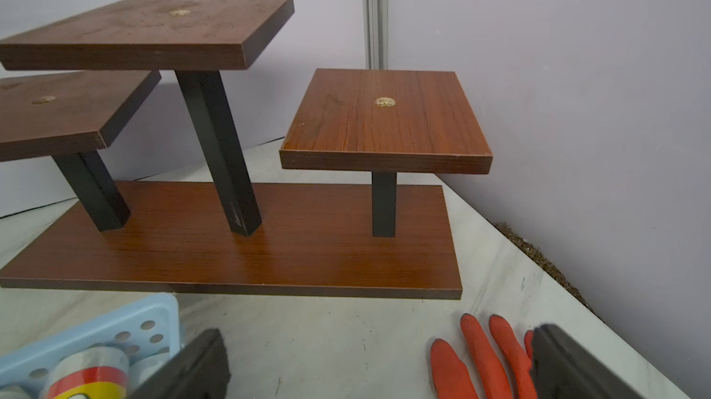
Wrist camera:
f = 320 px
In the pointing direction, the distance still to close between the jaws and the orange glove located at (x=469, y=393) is 3.2 inches.
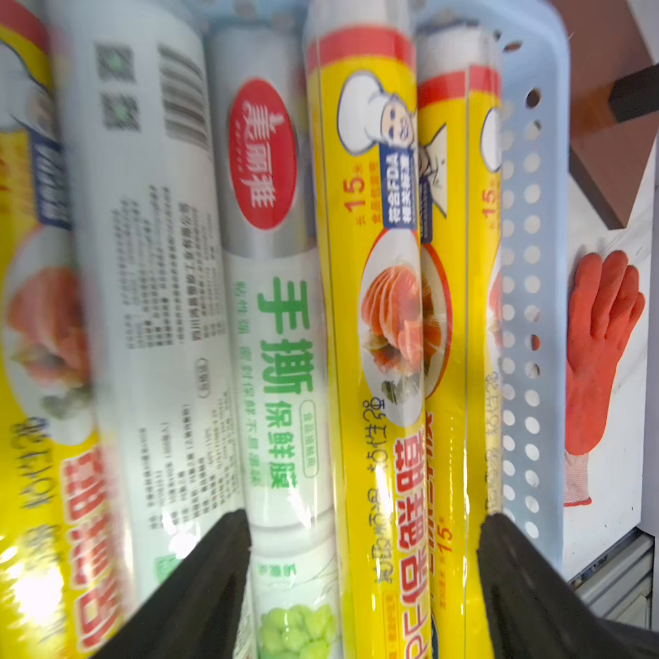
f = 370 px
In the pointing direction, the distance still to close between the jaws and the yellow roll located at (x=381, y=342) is 2.3 inches.
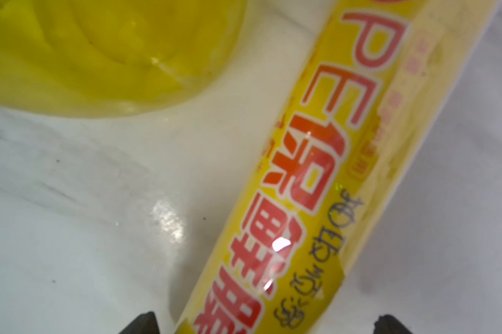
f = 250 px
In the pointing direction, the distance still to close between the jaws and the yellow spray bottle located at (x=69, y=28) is 1.6 inches.
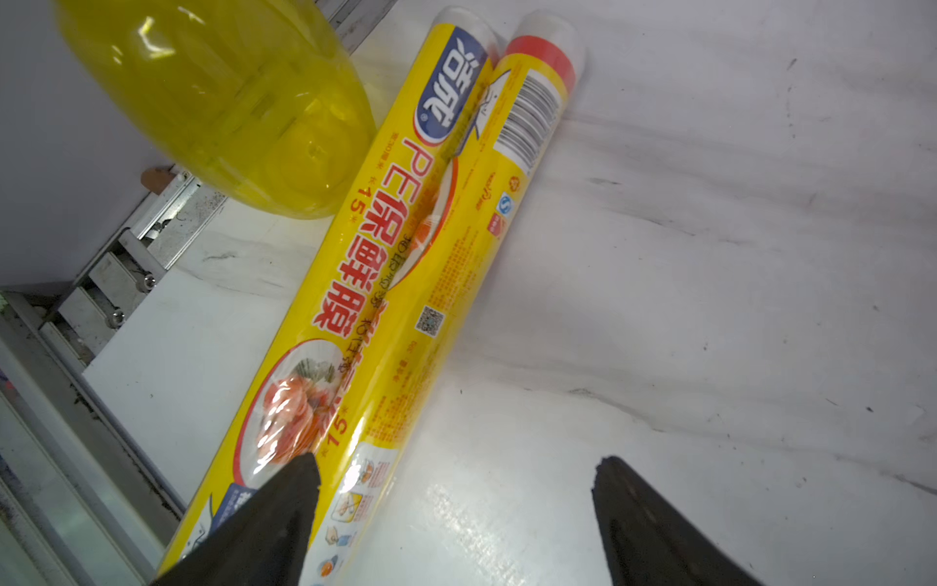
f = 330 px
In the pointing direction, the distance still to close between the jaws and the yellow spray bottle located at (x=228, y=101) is 2.8 inches.
